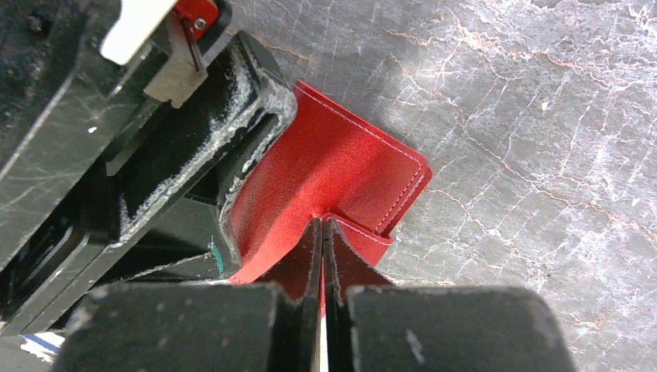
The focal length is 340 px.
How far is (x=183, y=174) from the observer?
0.231 ft

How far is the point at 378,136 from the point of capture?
5.92 inches

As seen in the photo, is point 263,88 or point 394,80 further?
point 394,80

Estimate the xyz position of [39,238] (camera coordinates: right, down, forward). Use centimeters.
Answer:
(-7.1, 1.3, 8.2)

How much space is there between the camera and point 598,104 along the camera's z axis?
157 mm

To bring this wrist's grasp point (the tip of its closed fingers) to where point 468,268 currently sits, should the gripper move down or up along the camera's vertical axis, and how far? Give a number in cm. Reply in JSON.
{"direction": "down", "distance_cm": 2.9}

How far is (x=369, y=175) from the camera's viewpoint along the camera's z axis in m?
0.155

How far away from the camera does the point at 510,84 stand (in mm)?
157

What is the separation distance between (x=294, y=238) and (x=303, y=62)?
8.4cm

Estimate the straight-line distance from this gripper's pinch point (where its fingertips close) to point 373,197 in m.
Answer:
0.027

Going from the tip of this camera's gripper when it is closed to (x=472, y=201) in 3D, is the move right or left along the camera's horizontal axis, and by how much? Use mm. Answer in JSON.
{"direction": "right", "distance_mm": 78}

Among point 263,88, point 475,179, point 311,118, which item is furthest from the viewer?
point 475,179

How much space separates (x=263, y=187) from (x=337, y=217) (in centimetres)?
3.7

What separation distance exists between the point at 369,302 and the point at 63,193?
0.063 metres

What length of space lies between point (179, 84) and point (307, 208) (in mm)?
107

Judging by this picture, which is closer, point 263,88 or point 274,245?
point 263,88

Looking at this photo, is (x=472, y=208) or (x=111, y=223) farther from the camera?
(x=472, y=208)

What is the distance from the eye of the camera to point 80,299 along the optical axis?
90 mm

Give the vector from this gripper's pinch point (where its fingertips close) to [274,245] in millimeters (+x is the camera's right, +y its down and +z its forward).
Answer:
(-24, 12, 15)

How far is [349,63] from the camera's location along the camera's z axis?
15.7cm

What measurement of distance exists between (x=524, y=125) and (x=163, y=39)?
0.164 m

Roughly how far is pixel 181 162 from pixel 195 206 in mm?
37

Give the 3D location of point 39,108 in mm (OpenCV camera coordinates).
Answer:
(-46, -13, 53)

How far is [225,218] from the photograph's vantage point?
0.103 m

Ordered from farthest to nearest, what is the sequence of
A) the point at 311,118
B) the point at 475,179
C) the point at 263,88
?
the point at 475,179 → the point at 311,118 → the point at 263,88

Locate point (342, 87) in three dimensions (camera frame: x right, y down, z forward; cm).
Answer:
(0.8, -4.8, 16.1)

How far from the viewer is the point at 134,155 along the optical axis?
80mm
